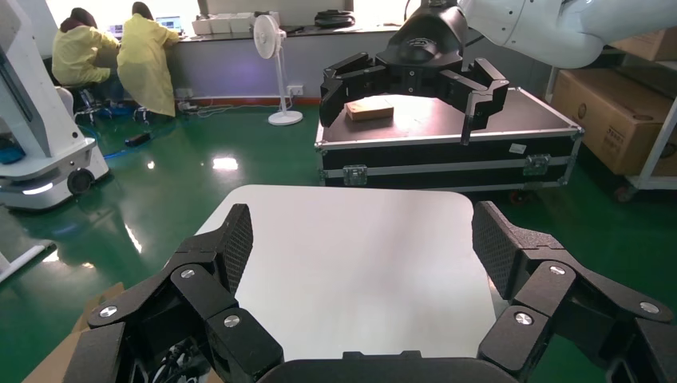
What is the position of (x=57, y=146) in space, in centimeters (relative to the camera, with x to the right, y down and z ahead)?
(-174.9, -30.7, 213.6)

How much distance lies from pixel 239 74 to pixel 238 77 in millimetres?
37

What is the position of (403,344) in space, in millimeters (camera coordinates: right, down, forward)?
(90, 210, 488)

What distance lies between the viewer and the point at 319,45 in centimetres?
317.7

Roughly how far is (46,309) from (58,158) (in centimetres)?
106.8

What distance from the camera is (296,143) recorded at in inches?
114.80

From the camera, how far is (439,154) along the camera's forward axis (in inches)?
66.38

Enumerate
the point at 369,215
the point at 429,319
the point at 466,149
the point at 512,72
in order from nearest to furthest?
1. the point at 429,319
2. the point at 369,215
3. the point at 466,149
4. the point at 512,72

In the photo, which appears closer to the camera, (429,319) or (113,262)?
(429,319)

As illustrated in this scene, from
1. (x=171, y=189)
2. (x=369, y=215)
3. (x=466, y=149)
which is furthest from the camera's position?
(x=171, y=189)

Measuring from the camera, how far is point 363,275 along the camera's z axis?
1.983ft

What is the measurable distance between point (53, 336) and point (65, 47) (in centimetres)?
296.1

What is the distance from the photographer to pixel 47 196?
80.85 inches

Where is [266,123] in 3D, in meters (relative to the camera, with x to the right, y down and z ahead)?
(-0.685, -0.680, 3.251)

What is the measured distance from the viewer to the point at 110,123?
332.3cm

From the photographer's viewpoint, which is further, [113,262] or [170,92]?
[170,92]

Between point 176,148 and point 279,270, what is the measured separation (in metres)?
2.528

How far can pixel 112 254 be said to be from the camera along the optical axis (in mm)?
1763

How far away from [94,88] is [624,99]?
457.6 cm

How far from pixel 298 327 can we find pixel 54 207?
230.9cm

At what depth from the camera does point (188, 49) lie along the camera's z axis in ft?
11.173

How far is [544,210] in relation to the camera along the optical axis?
190.9cm

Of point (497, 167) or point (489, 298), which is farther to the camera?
point (497, 167)
